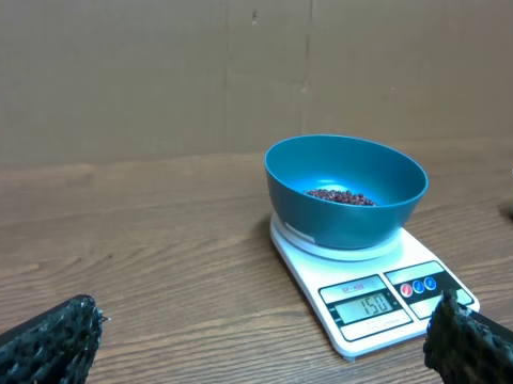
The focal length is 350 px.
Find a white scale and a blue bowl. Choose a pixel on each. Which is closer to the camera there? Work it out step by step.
White scale: at (372, 287), depth ≈ 32.4 cm
Blue bowl: at (327, 161), depth ≈ 44.0 cm
Compare the depths: 32.4 < 44.0
Closer: white scale
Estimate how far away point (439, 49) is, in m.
0.68
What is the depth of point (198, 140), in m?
0.61
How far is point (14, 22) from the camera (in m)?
0.46
